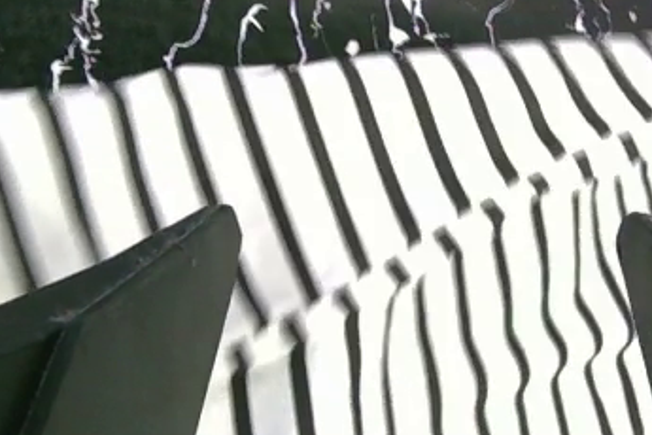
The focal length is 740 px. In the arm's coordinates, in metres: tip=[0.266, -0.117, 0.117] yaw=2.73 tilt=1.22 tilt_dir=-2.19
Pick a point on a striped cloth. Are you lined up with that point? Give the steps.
Striped cloth: pixel (428, 413)
Where the gripper would land, going straight down: (267, 277)
Offset right in the picture ≈ 0.064 m
Offset up in the picture ≈ -0.042 m
Picture right, in the arm's axes = (cos(yaw), sin(yaw)) = (cos(2.73), sin(2.73)) = (-0.916, 0.400)
Picture up, in the arm's axes = (-sin(yaw), cos(yaw)) = (-0.400, -0.916)
Move = offset right × picture right + offset up × picture up = 0.064 × (-0.916, 0.400) + (-0.042) × (-0.400, -0.916) = (-0.042, 0.064) m
Target = tip + move = (0.266, -0.117) + (-0.042, 0.064) = (0.224, -0.053) m
Distance to move = √((-0.042)² + 0.064²) = 0.077 m
Lined up (within 0.02 m)? 0.077 ≥ 0.02, so no
